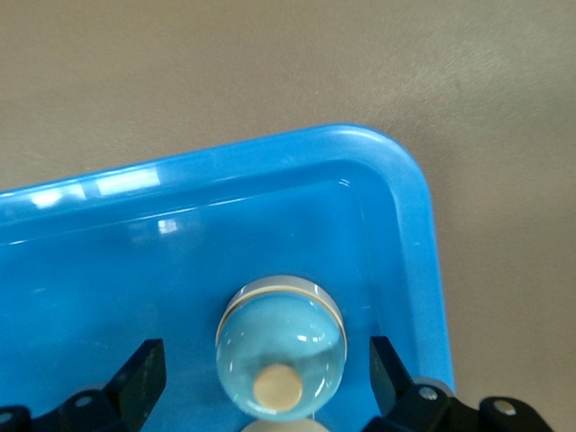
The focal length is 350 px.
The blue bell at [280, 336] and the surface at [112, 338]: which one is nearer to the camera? The blue bell at [280, 336]
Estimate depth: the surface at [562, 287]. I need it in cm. 17.2 centimetres
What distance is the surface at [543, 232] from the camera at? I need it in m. 0.168 metres
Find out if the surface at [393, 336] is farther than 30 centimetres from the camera No
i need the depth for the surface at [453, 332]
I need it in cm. 17.9 centimetres
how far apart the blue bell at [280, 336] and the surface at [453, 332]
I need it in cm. 9.5 centimetres
